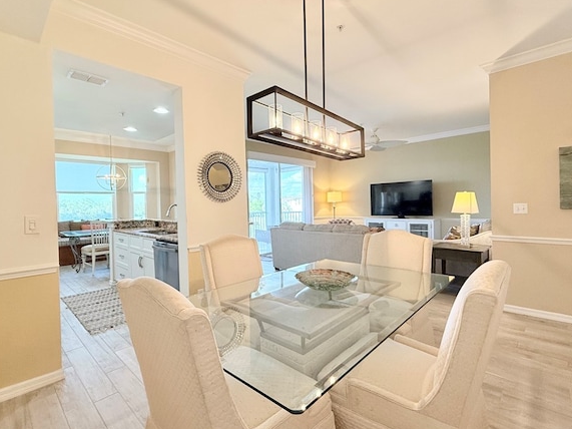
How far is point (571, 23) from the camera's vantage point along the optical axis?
255 centimetres

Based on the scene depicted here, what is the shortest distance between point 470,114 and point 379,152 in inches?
96.1

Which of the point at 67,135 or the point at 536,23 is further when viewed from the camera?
the point at 67,135

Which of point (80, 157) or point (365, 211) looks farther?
point (365, 211)

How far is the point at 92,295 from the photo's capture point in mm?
4071

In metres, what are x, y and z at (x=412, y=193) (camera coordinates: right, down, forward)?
(2.89, -0.47, 6.86)

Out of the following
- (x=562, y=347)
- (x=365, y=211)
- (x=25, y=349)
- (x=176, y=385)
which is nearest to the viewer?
(x=176, y=385)

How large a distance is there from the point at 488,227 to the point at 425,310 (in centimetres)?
372

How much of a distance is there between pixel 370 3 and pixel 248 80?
5.36 feet

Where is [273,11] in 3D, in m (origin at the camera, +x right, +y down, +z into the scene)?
(-0.09, -1.51, 2.24)

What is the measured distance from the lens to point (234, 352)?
134cm

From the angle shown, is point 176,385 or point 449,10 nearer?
point 176,385

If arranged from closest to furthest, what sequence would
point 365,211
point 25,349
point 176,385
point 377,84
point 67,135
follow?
point 176,385, point 25,349, point 377,84, point 67,135, point 365,211

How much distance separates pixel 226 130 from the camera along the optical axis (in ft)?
10.3

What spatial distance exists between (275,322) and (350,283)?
78cm

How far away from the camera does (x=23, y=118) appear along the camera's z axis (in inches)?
77.4

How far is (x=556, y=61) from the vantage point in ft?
9.61

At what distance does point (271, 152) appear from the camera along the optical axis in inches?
254

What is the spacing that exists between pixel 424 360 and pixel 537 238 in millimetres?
2559

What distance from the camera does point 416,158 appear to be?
6967mm

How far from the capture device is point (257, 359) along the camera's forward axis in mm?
1284

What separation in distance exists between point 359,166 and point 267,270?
379 centimetres

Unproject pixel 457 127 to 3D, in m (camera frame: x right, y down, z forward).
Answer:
(3.50, -1.76, 6.15)
